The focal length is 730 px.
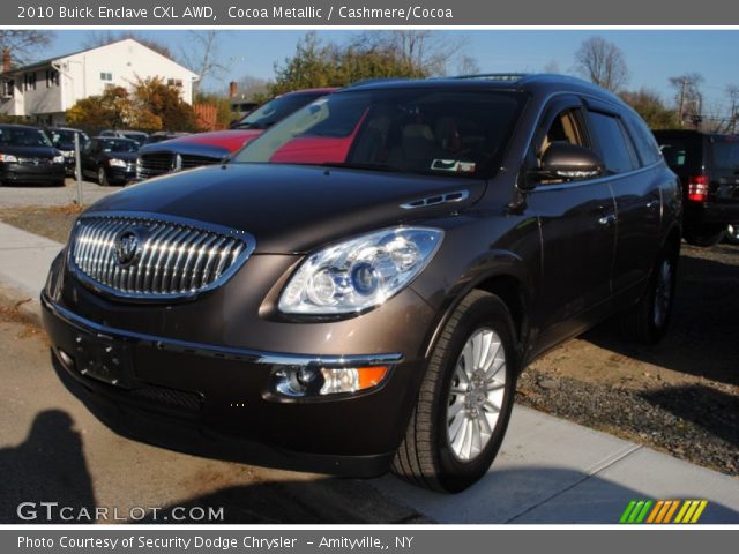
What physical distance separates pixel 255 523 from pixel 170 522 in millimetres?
353

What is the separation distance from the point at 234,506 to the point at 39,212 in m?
11.0

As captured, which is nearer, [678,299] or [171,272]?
[171,272]

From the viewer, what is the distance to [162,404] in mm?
2752

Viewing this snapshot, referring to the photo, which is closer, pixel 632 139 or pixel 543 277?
pixel 543 277

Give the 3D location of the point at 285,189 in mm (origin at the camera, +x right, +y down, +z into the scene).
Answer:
(-359, -374, 3143)

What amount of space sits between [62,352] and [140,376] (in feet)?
2.21

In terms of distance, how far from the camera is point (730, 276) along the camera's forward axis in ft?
29.1

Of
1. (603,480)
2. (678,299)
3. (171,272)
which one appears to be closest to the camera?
(171,272)

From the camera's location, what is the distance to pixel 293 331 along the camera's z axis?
2.54m

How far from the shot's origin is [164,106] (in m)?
46.3

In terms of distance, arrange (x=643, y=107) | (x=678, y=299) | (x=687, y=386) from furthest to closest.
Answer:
(x=643, y=107) → (x=678, y=299) → (x=687, y=386)

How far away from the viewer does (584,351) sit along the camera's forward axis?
5.58 m

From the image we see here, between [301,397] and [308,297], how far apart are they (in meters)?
0.35

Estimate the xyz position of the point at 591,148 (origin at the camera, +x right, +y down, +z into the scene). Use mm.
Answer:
(1348, -781, 4438)

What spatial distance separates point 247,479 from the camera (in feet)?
10.9

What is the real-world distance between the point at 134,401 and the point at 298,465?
2.31 ft

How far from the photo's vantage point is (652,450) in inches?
141

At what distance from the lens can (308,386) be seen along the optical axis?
8.32 ft

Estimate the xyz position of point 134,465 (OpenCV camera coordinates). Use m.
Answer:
(-1.11, 0.89, 3.45)

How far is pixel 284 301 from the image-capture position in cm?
260

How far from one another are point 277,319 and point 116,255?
0.85 m
